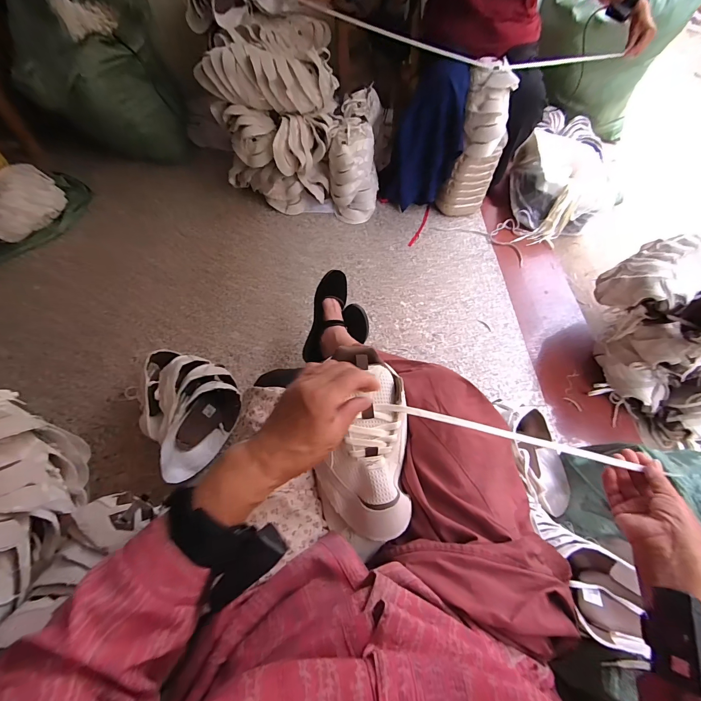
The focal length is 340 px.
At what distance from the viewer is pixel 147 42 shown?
1.334 m

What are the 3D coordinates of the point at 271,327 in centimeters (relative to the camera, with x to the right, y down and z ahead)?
(-23.9, -6.9, 102.8)

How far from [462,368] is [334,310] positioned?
16.28 inches

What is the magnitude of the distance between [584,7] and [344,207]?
1301 mm

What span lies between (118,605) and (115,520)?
45.5 cm

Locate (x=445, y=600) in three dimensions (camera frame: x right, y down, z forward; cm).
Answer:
(9.2, 24.1, 32.8)

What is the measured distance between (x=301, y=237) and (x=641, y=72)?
1723 millimetres

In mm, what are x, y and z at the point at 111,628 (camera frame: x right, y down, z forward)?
(-163, 190, 233)

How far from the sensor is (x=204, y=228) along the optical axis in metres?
1.273

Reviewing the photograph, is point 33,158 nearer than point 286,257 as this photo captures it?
No

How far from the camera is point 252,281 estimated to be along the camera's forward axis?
1.127 meters

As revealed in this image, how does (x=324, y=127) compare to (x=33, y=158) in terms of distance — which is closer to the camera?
(x=324, y=127)

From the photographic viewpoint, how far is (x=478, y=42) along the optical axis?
1085 millimetres

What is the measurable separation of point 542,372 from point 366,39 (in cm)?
144.5

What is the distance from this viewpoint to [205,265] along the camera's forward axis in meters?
1.161

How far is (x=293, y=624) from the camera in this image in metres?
0.310

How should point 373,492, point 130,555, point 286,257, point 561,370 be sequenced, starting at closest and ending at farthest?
point 130,555
point 373,492
point 561,370
point 286,257

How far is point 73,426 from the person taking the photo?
83.3cm

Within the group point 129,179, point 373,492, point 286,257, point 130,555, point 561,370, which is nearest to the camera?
point 130,555

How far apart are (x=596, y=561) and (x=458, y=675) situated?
0.523 metres

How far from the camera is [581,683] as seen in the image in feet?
1.621

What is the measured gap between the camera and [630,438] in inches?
34.71

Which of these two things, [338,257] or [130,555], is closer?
[130,555]
